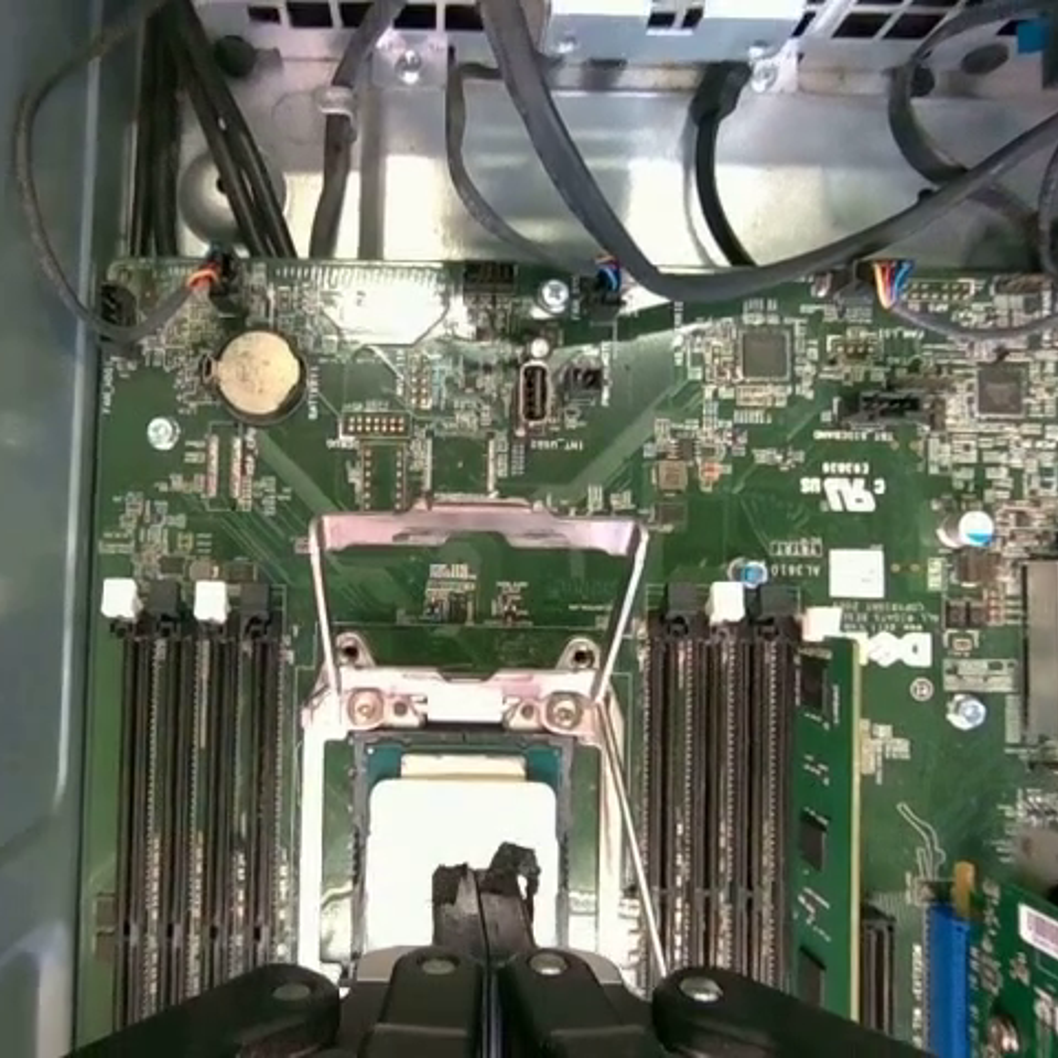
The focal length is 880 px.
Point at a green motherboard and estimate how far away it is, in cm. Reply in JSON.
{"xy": [732, 538], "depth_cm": 21.2}
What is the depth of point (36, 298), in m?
0.187
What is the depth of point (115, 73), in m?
0.219
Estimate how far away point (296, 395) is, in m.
0.210
